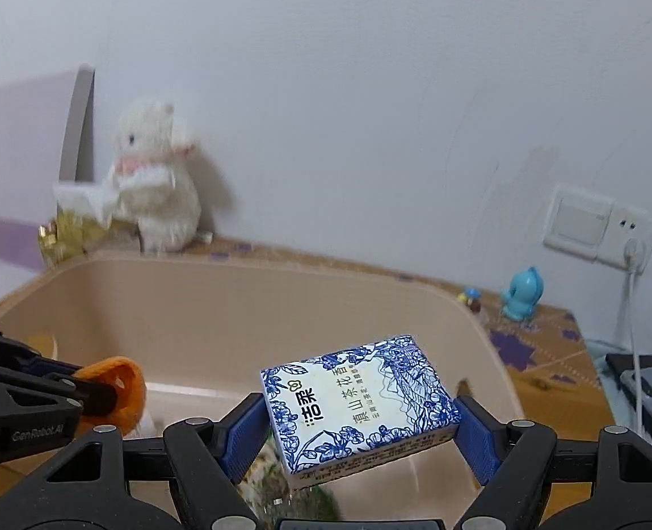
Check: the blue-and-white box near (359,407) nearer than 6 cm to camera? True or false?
false
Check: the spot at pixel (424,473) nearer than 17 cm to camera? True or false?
false
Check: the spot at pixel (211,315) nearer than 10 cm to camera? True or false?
false
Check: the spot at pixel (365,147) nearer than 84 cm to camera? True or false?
true
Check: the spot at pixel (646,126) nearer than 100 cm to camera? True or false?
true
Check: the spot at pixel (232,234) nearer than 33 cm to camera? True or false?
false
